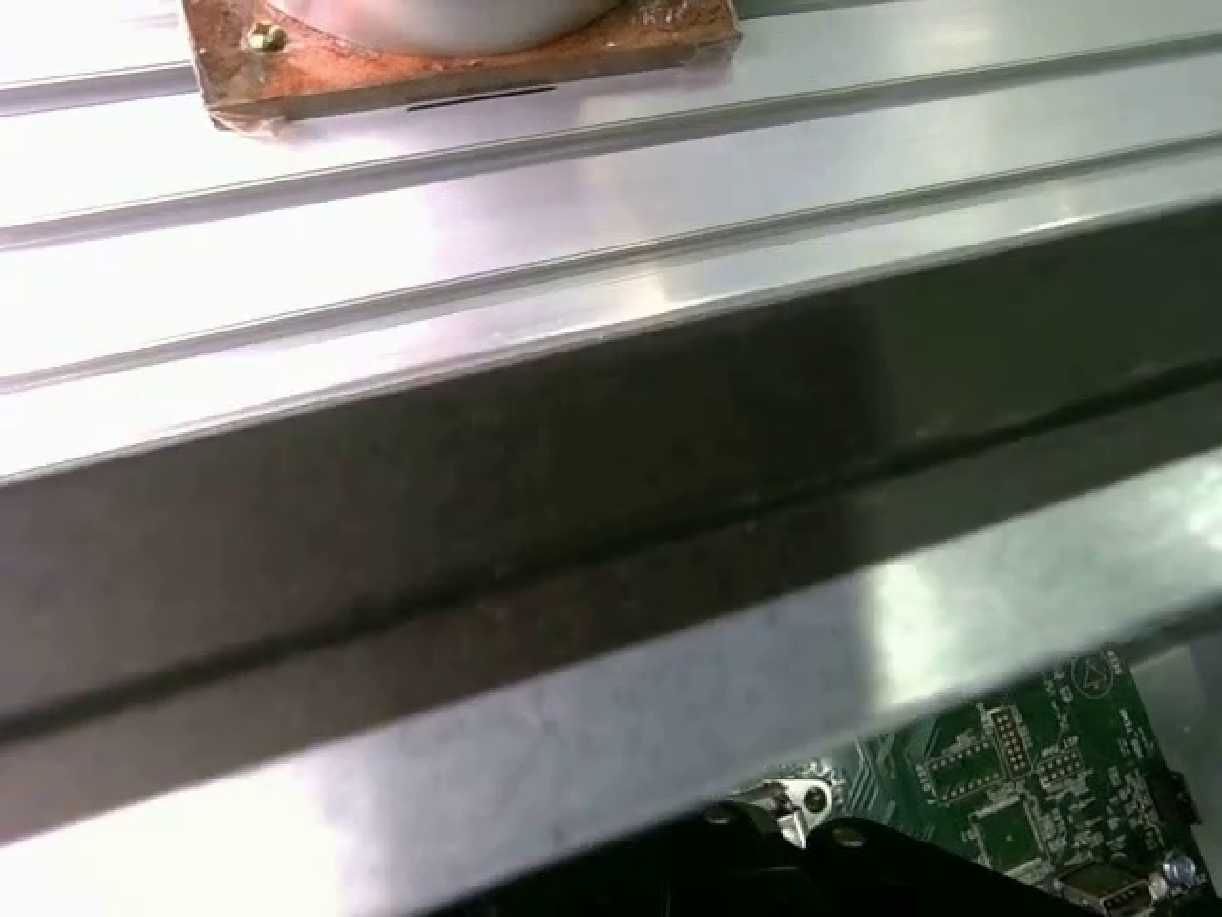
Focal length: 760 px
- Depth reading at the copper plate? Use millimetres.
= 205
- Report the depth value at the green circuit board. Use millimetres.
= 190
